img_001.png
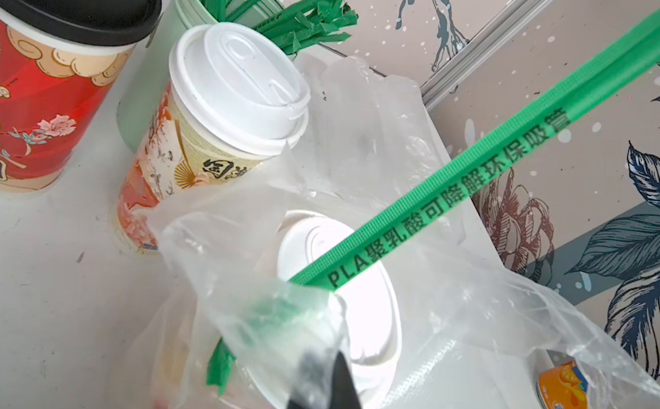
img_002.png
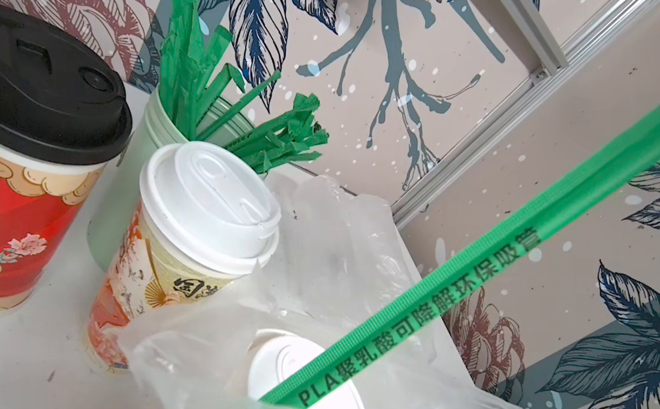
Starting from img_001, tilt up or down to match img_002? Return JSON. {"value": "up"}
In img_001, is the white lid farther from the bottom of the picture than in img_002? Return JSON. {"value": "yes"}
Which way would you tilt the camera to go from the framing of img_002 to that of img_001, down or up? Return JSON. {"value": "down"}
